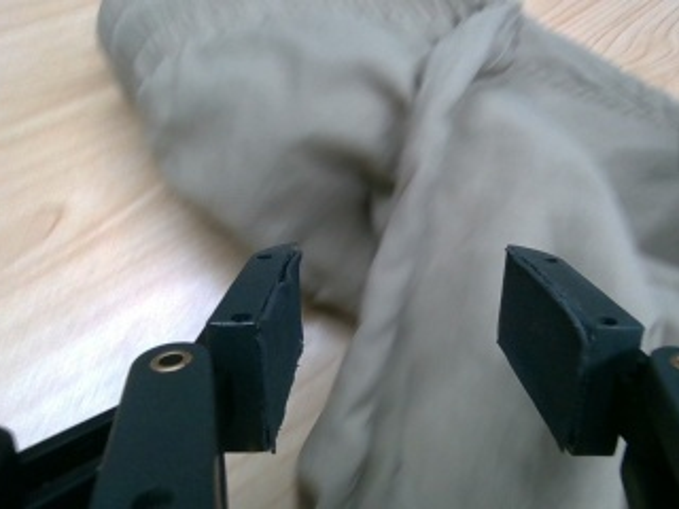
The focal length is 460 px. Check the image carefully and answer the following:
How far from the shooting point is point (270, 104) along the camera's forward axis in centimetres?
17.8

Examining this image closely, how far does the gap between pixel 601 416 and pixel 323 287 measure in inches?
4.51

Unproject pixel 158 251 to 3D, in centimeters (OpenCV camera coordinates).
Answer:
(-6.8, -0.1, 17.7)

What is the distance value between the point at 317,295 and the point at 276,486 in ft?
0.21

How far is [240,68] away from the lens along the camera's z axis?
18.1 centimetres

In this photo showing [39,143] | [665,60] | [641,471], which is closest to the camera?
[641,471]

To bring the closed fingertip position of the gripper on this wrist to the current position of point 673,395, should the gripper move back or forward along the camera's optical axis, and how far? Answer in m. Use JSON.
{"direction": "back", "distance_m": 0.056}

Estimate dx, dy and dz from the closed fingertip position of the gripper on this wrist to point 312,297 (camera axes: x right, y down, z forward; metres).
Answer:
(-0.024, 0.009, 0.061)

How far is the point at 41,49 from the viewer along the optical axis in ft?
0.72

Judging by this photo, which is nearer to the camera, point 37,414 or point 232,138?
point 37,414

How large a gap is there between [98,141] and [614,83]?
0.835ft

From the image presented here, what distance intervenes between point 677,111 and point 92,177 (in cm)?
28.7

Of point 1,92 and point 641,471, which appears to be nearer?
point 641,471

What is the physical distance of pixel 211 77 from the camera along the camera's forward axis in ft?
0.58

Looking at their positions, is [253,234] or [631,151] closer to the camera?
[253,234]

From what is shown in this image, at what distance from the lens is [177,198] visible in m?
0.19

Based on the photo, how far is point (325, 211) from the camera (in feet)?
0.59

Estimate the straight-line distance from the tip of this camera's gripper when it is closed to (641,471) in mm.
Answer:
62

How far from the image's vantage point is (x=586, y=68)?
24.0cm

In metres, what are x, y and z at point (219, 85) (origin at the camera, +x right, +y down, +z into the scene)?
(-0.046, -0.064, 0.177)

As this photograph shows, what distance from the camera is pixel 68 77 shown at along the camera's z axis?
214 mm

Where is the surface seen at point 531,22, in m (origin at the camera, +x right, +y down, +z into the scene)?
(0.109, -0.131, 0.255)

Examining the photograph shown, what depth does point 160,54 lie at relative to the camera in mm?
185

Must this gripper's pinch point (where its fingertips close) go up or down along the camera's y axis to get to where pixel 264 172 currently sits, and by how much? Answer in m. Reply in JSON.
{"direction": "up", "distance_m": 0.038}

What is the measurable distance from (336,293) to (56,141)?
13.5cm

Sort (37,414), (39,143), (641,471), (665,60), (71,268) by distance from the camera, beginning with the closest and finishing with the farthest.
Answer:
1. (641,471)
2. (37,414)
3. (71,268)
4. (39,143)
5. (665,60)

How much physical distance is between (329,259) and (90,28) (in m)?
0.17
